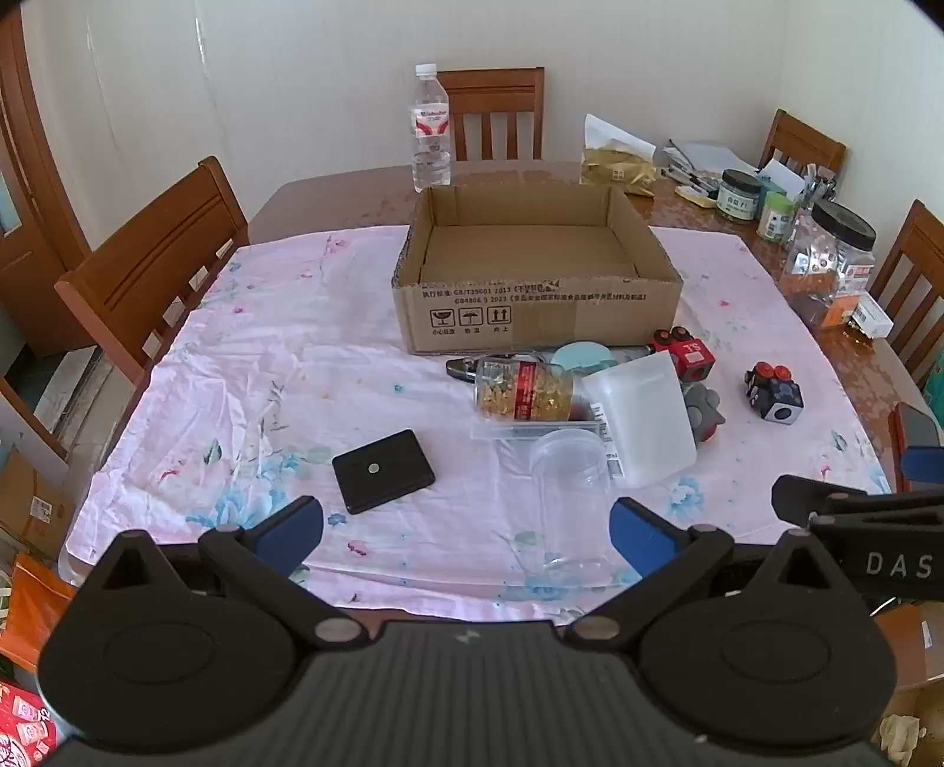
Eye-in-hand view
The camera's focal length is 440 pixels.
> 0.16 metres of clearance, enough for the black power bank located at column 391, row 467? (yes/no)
yes
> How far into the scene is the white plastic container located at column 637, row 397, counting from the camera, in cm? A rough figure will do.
27 centimetres
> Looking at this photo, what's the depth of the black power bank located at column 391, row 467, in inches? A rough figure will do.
12 inches
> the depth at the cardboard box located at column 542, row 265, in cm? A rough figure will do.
47 centimetres
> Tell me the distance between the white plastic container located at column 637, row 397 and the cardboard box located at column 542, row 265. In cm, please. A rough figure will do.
25 centimetres
